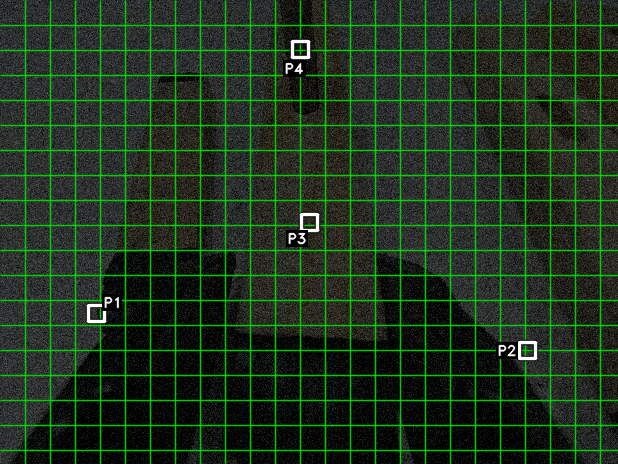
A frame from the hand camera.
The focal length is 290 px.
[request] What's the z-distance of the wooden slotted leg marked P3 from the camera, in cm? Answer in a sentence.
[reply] The camera is separated from the wooden slotted leg marked P3 by 9.5 centimeters.
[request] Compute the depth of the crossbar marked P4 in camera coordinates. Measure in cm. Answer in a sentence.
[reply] The crossbar marked P4 is at a depth of 10.2 centimeters.
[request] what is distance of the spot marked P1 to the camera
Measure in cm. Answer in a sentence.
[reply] The distance between the lens and the spot marked P1 is 10.3 centimeters.
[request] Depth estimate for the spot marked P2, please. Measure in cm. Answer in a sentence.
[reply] The spot marked P2 is at a depth of 9.5 centimeters.
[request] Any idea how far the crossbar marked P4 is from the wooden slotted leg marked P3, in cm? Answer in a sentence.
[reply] The wooden slotted leg marked P3 lies at a distance from the crossbar marked P4 of about 6.1 centimeters.
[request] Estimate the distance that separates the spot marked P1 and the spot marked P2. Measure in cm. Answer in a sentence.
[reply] The vector from the spot marked P1 to the spot marked P2 has a length of 14.6 centimeters.
